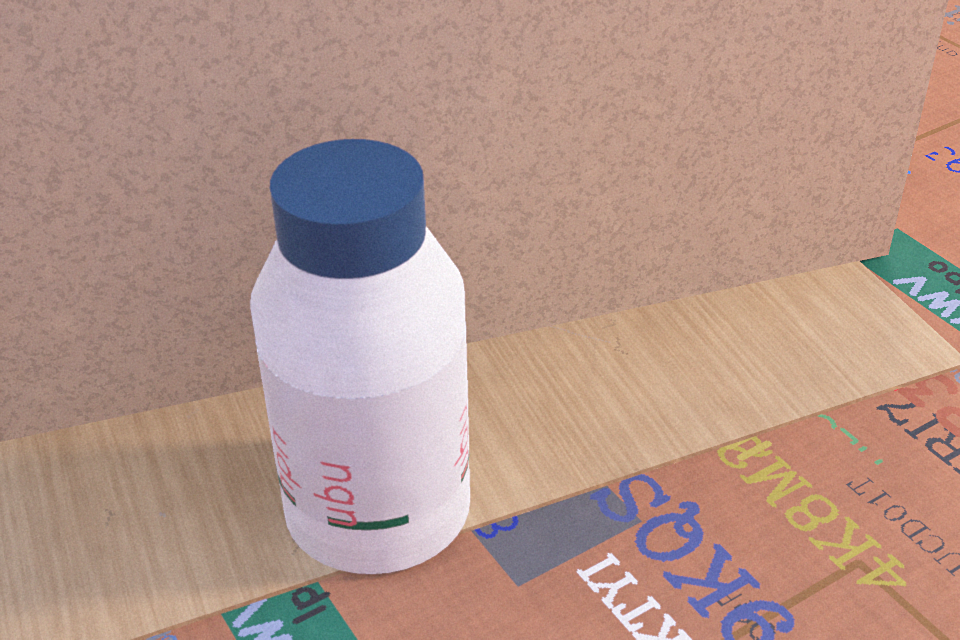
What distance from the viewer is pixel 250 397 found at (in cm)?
33.9

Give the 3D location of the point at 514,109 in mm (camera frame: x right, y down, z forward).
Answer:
(8, -51, 312)

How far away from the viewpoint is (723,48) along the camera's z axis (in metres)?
0.319

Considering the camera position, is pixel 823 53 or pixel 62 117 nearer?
pixel 62 117

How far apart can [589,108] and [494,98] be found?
0.026m

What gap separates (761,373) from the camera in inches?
13.53

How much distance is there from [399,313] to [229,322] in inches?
3.44

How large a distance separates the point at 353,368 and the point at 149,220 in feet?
0.256

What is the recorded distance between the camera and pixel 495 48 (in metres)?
0.300

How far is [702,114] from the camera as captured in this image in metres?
0.330

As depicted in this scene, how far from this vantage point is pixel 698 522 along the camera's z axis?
12.03 inches

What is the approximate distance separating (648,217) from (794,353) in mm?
54

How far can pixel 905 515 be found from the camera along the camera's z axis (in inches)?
12.06

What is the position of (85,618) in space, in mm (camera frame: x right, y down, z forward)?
(-87, 66, 285)

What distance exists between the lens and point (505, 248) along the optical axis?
33.8 centimetres

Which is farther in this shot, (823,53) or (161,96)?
(823,53)

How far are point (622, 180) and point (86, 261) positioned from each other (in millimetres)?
136

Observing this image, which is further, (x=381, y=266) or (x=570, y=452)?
(x=570, y=452)

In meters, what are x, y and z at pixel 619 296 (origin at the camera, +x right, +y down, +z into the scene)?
(0.039, -0.007, 0.361)

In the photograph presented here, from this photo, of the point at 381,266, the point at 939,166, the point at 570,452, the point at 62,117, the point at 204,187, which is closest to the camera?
the point at 381,266

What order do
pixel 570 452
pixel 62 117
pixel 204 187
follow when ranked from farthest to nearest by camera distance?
pixel 570 452
pixel 204 187
pixel 62 117

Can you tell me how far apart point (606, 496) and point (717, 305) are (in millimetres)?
80

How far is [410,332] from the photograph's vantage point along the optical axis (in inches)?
10.02
